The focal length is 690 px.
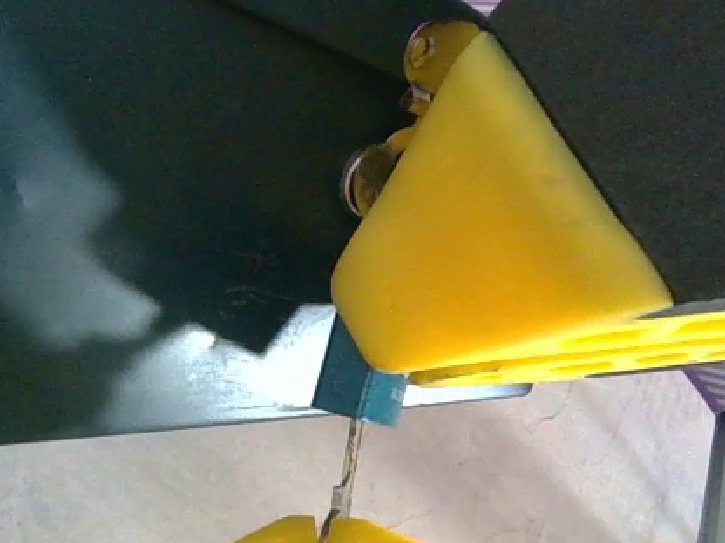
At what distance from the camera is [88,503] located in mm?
163

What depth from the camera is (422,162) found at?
0.08m

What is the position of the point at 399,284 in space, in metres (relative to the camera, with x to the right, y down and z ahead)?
(0.004, 0.002, 0.082)

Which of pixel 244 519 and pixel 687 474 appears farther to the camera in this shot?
pixel 687 474

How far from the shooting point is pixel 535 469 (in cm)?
31.7

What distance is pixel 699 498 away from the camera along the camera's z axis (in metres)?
0.43

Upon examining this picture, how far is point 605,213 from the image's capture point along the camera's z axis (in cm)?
6.2

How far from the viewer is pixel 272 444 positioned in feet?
0.71

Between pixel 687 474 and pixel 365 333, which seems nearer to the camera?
pixel 365 333

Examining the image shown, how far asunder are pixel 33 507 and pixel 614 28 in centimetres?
15.5

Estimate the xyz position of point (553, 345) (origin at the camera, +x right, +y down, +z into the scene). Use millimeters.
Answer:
(20, 8, 72)

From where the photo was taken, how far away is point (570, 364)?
0.10m

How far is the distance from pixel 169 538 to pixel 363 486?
78mm

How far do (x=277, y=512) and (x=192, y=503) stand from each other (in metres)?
0.03

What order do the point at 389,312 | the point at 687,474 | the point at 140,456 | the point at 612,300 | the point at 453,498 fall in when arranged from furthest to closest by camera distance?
the point at 687,474, the point at 453,498, the point at 140,456, the point at 389,312, the point at 612,300

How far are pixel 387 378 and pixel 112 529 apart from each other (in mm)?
105

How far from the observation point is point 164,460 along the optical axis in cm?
18.5

